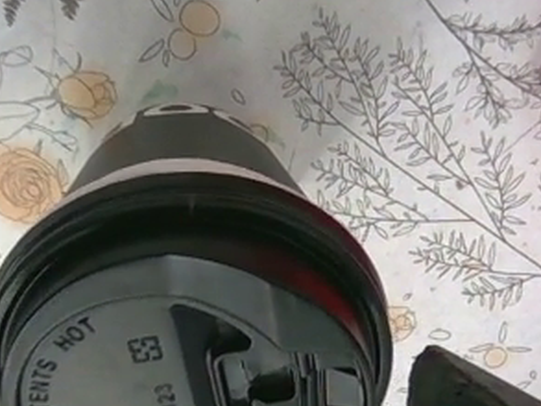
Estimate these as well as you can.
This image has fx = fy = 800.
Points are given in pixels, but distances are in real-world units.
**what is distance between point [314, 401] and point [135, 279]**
Roughly 4.7 cm in a straight line.

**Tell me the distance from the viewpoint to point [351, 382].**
Maybe 16.0 cm.

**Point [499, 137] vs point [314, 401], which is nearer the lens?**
It looks like point [314, 401] is nearer.

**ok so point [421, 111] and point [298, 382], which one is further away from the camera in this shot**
The farther one is point [421, 111].

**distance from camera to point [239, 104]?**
Around 27.0 cm.

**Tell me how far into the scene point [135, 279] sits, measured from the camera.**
Estimated at 14.5 cm.

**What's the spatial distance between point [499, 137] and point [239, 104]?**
roughly 9.1 cm

